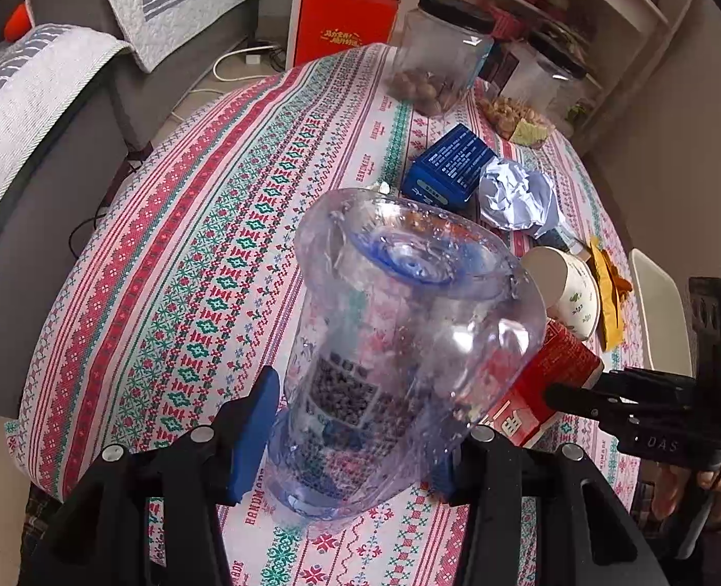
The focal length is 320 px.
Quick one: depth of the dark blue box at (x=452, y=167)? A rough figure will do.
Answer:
26 cm
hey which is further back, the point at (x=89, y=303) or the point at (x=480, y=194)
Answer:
The point at (x=480, y=194)
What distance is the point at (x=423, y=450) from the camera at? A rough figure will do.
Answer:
7 cm
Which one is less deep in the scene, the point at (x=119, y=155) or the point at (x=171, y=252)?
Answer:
The point at (x=171, y=252)
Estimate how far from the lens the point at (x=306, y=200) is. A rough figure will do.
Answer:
26 cm
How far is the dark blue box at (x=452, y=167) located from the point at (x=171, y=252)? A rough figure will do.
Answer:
25 cm
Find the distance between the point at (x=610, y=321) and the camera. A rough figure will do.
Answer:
27 cm
